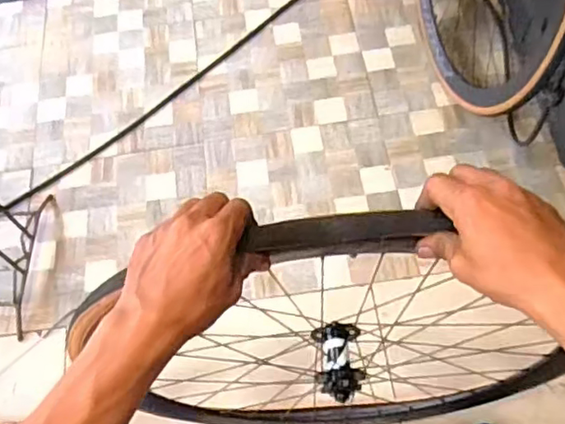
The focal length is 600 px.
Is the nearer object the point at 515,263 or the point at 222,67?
the point at 515,263

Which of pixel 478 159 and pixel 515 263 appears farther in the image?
pixel 478 159

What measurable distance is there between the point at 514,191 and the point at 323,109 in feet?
3.19

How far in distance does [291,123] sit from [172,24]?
0.44 m

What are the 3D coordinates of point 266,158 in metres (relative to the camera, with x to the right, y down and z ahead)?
(-0.036, -0.116, 1.310)

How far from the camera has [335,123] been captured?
53.24 inches

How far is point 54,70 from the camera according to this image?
1.47 m

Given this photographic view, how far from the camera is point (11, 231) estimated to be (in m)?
1.21

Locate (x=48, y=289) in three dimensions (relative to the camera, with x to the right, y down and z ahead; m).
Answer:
(-0.481, 0.159, 1.199)

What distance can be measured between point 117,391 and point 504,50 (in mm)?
1136

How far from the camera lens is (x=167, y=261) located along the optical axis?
1.418 feet

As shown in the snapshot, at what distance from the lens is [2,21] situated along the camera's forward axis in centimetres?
154.4

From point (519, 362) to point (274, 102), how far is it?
2.621ft

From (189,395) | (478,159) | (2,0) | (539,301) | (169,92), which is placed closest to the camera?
(539,301)

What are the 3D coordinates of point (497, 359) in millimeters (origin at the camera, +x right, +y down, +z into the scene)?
(309, 214, 866)

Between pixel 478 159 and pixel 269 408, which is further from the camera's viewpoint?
pixel 478 159

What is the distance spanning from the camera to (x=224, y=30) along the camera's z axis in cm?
150.3

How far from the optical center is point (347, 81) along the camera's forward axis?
140.8 centimetres

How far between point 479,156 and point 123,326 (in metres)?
1.02

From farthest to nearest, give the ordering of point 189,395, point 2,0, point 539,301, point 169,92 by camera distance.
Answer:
point 2,0, point 169,92, point 189,395, point 539,301

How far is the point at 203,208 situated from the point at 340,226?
109 mm

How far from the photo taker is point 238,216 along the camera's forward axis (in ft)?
1.50

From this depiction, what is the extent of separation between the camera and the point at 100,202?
1288 mm
